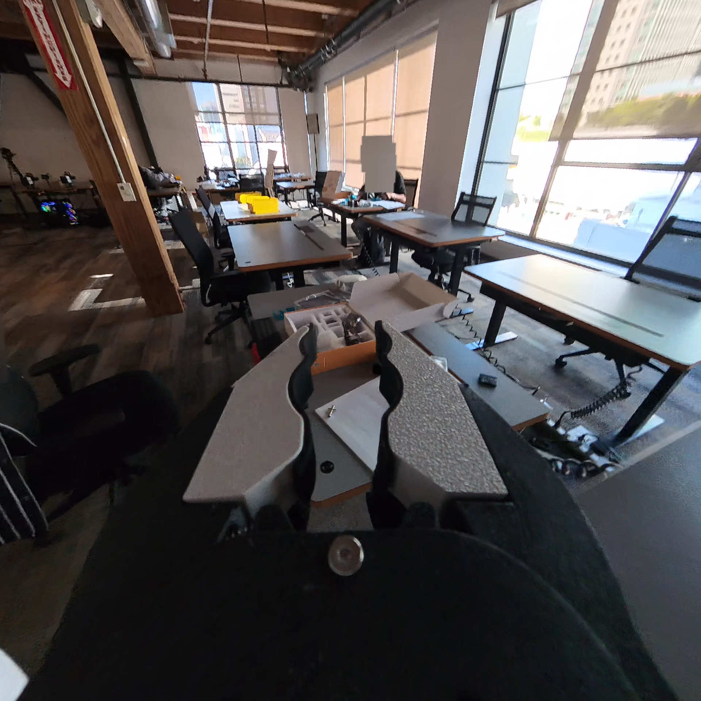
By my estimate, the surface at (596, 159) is 307 cm from the camera.
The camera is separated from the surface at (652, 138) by 266 cm.
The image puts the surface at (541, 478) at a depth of 7 cm.
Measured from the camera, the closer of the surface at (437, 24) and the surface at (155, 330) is the surface at (155, 330).
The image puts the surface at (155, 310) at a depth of 282 cm.
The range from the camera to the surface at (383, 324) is 13 cm.
